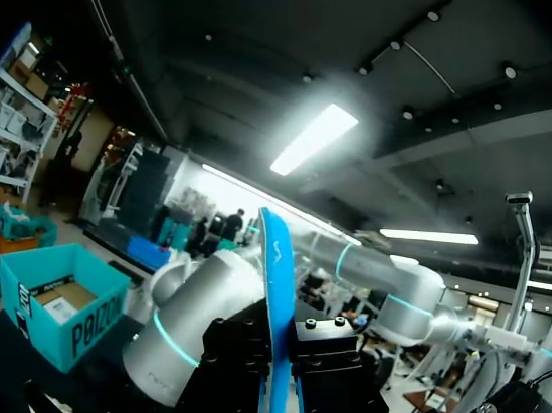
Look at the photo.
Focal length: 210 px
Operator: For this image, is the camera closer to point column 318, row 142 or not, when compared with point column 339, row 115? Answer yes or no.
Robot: No
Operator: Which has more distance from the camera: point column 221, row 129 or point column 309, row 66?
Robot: Point column 221, row 129
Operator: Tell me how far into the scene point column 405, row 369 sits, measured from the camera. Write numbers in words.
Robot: Two hundred twenty-nine centimetres
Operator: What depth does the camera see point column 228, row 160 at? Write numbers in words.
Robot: Four hundred sixty-eight centimetres
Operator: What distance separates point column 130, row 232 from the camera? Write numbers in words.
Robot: One hundred fifty-five centimetres
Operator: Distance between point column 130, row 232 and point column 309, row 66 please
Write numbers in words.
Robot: Two hundred forty-nine centimetres
